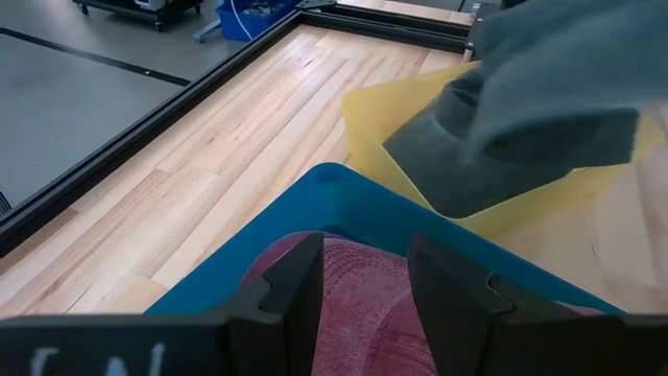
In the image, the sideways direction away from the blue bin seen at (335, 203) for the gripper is right.
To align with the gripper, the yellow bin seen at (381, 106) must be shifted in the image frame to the left.
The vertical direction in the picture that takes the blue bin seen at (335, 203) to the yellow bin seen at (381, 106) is up.
